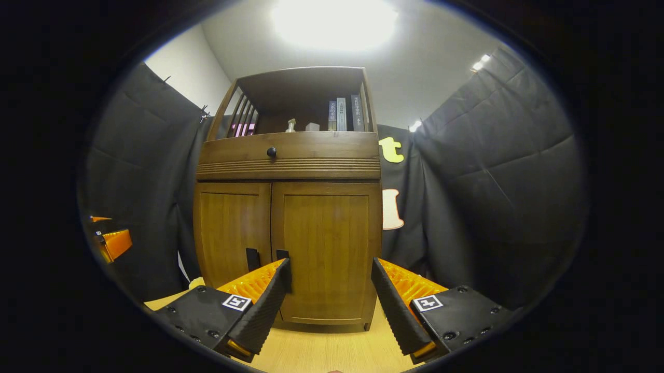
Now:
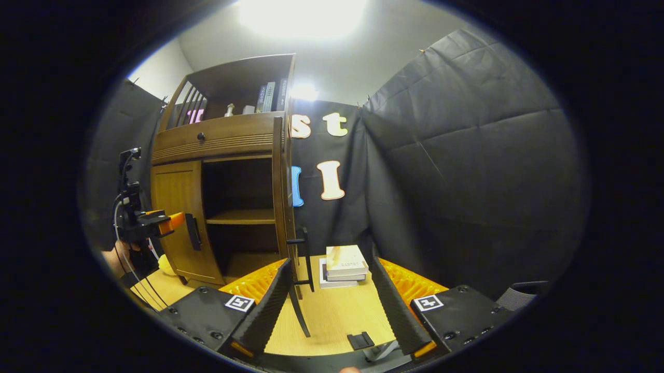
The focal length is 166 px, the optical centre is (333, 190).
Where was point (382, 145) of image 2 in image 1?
[442, 173]
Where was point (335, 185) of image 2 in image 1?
[394, 215]
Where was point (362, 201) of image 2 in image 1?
[420, 230]
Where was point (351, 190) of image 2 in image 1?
[409, 219]
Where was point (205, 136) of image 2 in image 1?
[277, 153]
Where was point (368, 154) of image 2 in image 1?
[425, 180]
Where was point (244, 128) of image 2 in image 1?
[330, 148]
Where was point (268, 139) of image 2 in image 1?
[363, 163]
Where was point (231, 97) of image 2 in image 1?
[287, 112]
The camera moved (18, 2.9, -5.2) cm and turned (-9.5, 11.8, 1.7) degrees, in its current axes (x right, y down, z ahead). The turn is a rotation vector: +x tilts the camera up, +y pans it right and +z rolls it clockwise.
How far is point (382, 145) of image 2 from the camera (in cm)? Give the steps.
Match in image 1: (442, 173)
Lens distortion: too large to triangulate
Estimated depth ~ 104.4 cm
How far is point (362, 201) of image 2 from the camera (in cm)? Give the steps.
Match in image 1: (420, 230)
Lens distortion: too large to triangulate
Estimated depth ~ 126.9 cm
